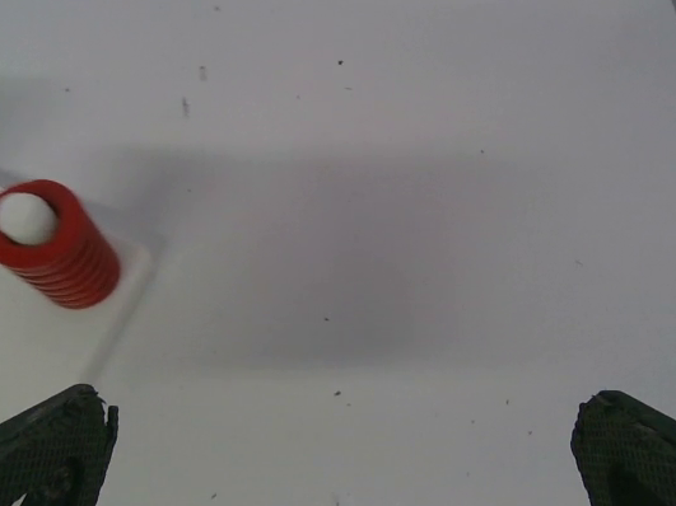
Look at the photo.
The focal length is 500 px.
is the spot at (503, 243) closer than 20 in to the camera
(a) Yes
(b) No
a
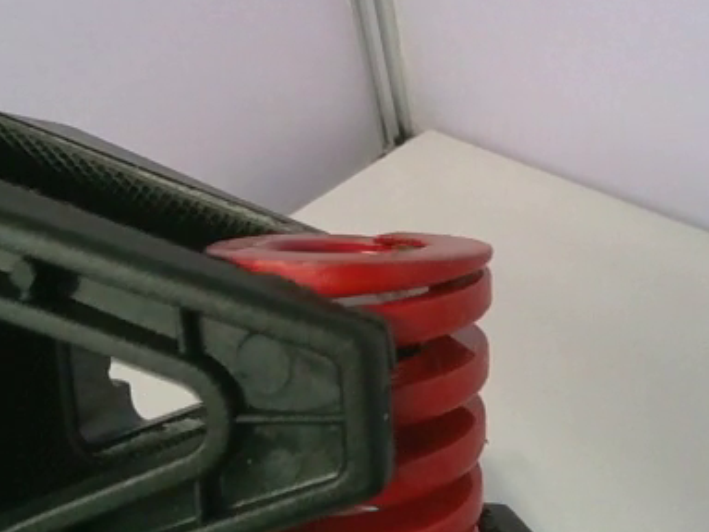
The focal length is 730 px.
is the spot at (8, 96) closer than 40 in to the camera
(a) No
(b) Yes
b
